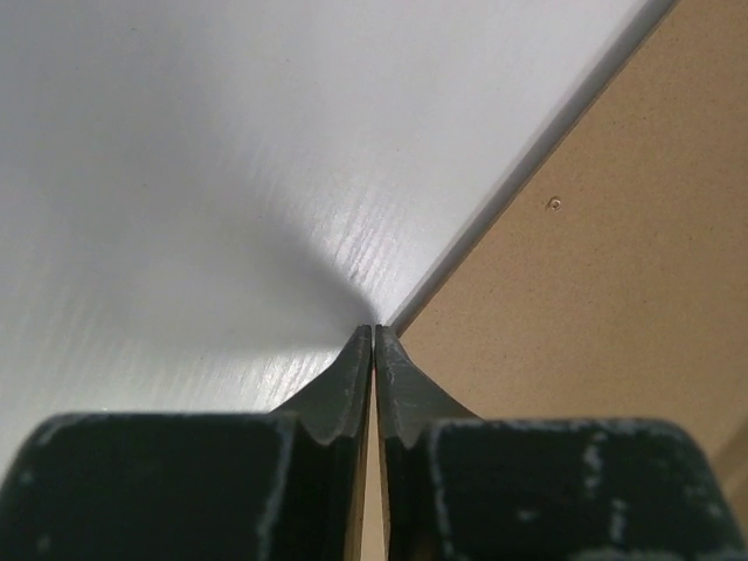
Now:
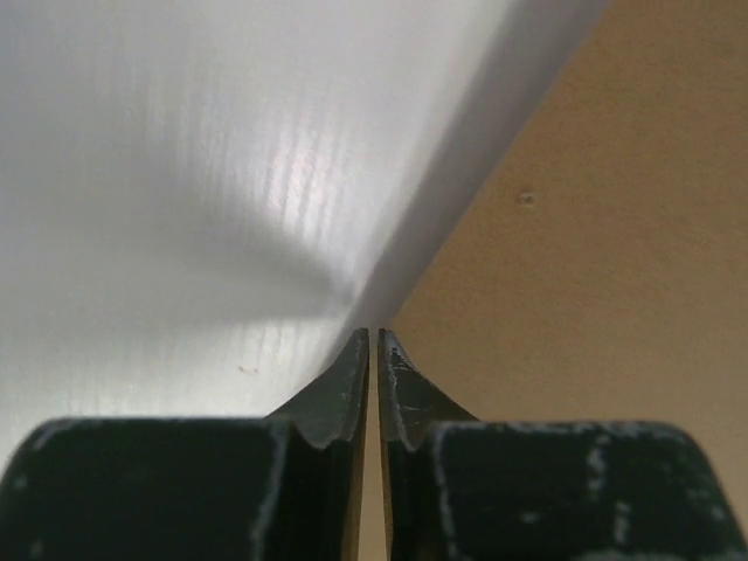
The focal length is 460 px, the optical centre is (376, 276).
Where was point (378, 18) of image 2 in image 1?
[521, 137]
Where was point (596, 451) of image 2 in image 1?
on the gripper
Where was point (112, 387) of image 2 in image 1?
[227, 388]
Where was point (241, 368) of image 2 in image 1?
hidden
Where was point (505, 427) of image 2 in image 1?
on the gripper
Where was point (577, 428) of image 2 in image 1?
on the gripper
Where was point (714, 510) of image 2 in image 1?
on the gripper
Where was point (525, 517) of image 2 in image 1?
on the gripper
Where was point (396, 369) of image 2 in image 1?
on the gripper
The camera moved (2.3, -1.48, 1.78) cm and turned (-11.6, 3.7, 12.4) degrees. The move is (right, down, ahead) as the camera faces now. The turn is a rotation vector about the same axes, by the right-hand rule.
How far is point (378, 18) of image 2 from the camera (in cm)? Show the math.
Match in image 1: (521, 137)
Lens distortion: small
Without the rotation = (521, 137) rotated by (11.6, -3.7, -12.4) degrees = (455, 3)
Shift in x = 455 - 378 = 77 px
Pixels from centre = 455 - 376 = 79 px
Depth = (focal length · move right - pixels from centre · move ahead) / shift = (460 · 2.3 - 79 · 1.78) / 77 = (1058 - 140.62) / 77 = 917.38 / 77 = 11.9 cm
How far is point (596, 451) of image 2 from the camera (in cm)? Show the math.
Match in image 1: it moves with the camera, so can't triangulate
Depth by eye ≈ 3.3 cm
